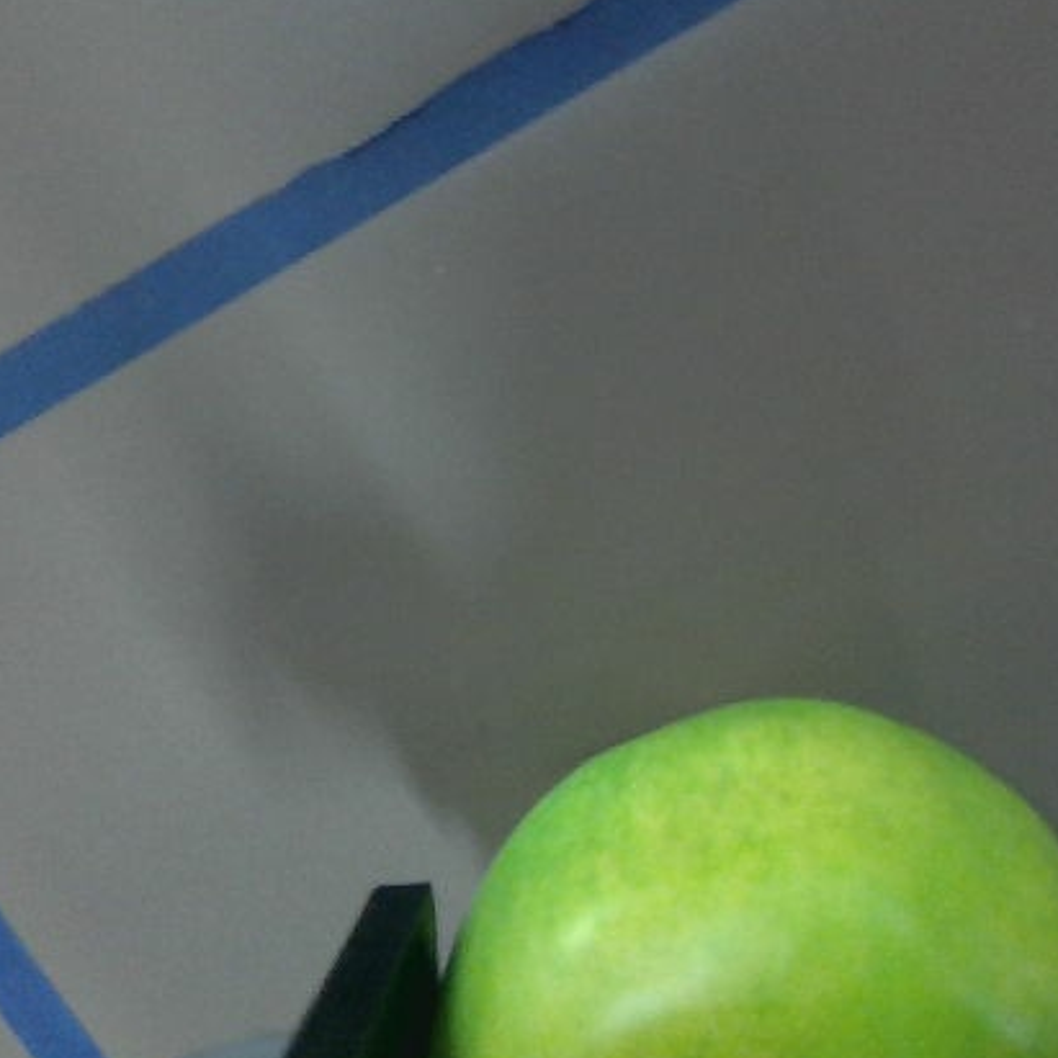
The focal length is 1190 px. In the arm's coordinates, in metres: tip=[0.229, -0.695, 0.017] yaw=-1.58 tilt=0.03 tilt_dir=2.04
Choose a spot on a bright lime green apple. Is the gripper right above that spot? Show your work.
Bright lime green apple: pixel (783, 897)
Spot straight below the gripper: (776, 911)
Offset right in the picture ≈ 0.000 m
Offset up in the picture ≈ 0.015 m
Picture right, in the arm's axes = (cos(yaw), sin(yaw)) = (cos(-1.58), sin(-1.58)) = (-0.009, -1.000)
Picture up, in the arm's axes = (-sin(yaw), cos(yaw)) = (1.000, -0.009)
Move = offset right · picture right + offset up · picture up = 0.000 · (-0.009, -1.000) + 0.015 · (1.000, -0.009) = (0.015, 0.000) m
New position = tip + move = (0.229, -0.695) + (0.015, 0.000) = (0.244, -0.695) m
Distance to move = √(0.015² + 0.000²) = 0.015 m
Lined up (within 0.02 m)? 0.015 < 0.02, so yes
